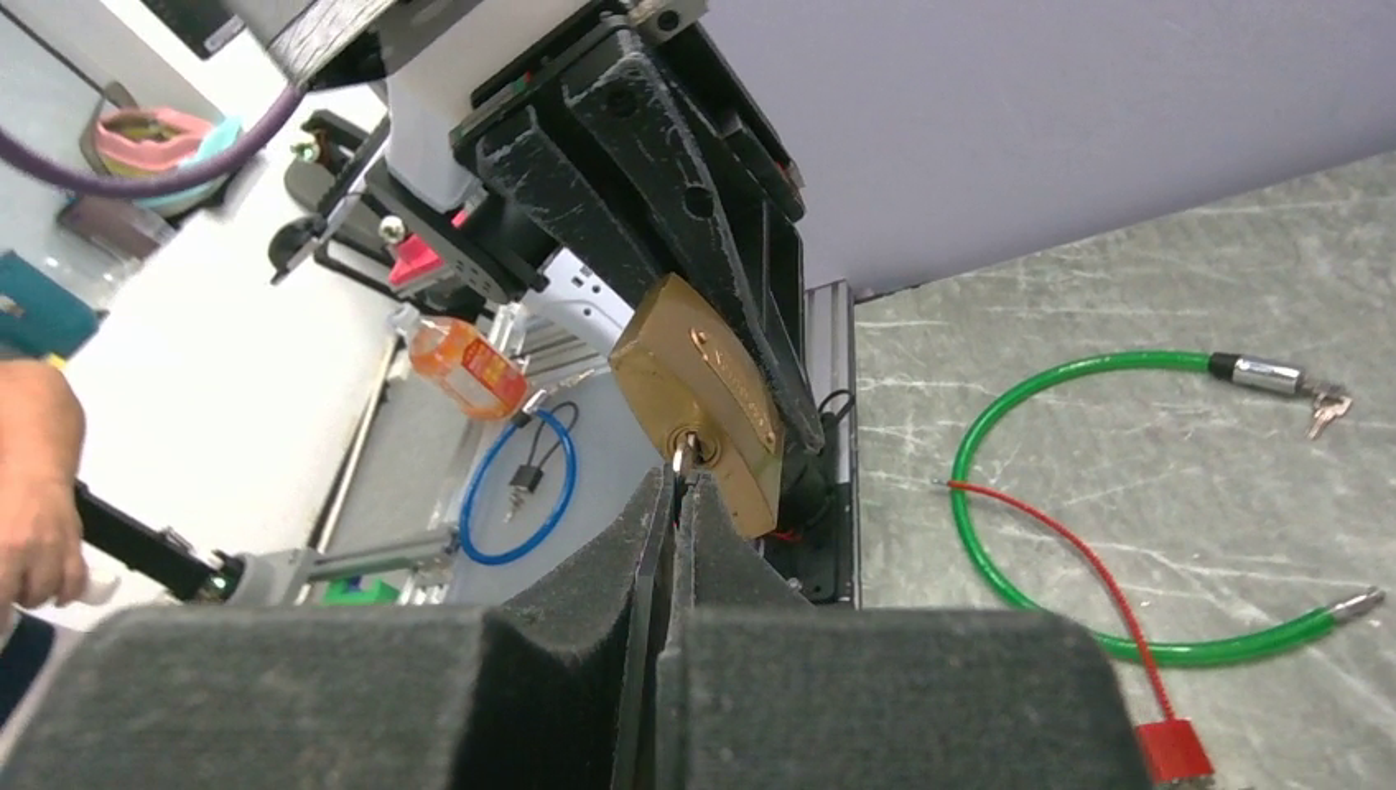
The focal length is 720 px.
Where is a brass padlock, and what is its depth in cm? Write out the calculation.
Position in the image: (690, 379)
Edge pixels: (637, 312), (778, 505)
Size in pixels = sqrt((778 - 637)**2 + (505 - 312)**2) = 239 px
Actual size ~ 5.7 cm
Depth = focal length * actual size / size in pixels = 720 * 5.7 / 239 = 17.2 cm
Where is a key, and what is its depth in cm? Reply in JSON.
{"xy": [1330, 404], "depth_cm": 51.4}
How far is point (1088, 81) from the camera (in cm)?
63.2
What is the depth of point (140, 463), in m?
2.17
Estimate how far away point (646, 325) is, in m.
0.16
